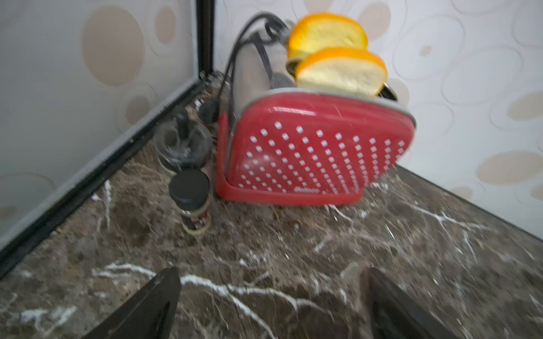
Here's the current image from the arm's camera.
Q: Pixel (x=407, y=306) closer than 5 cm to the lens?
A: No
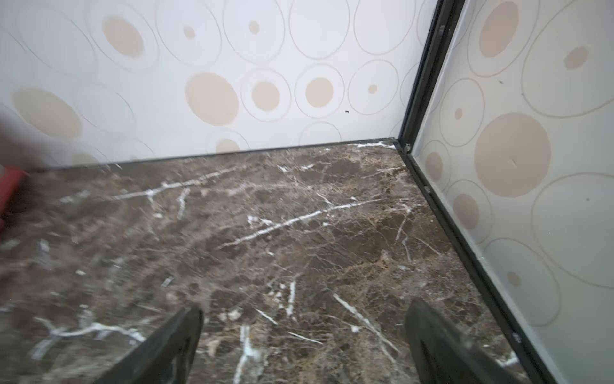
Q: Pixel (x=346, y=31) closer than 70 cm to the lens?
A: Yes
